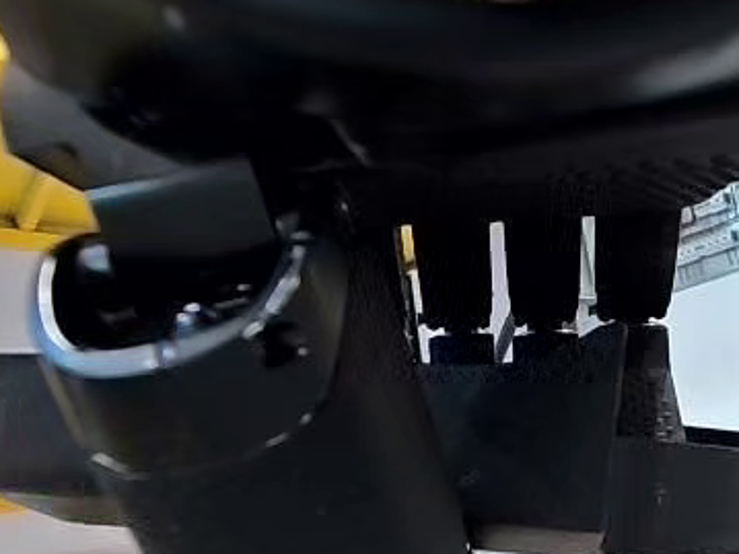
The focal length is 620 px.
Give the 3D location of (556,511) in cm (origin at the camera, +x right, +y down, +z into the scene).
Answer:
(2.6, 3.3, 8.2)

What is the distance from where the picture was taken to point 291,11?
0.052m

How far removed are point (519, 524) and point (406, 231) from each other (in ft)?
0.156

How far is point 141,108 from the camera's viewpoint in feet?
0.201

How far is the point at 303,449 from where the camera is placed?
6.6 cm

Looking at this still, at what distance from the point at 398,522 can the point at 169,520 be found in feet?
0.081

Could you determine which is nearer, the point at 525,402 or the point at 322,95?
the point at 322,95

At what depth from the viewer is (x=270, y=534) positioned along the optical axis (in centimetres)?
6.8

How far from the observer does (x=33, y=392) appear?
11.3 centimetres

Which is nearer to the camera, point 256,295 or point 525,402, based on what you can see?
point 256,295

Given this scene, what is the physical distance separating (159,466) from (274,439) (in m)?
0.012

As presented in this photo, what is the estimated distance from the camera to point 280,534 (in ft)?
0.225

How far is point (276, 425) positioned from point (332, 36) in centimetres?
3.6

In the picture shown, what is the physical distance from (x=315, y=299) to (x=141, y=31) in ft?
0.084

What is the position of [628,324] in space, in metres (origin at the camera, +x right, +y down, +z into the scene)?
(0.042, 0.007, 0.095)

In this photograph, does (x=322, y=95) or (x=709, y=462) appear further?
(x=709, y=462)

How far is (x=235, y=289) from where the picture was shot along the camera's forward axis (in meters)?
0.067

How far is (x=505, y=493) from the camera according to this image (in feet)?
0.281

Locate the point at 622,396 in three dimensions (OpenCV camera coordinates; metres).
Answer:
(0.038, 0.018, 0.088)

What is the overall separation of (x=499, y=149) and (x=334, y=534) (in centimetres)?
4.5

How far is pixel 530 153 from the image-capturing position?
0.060 metres
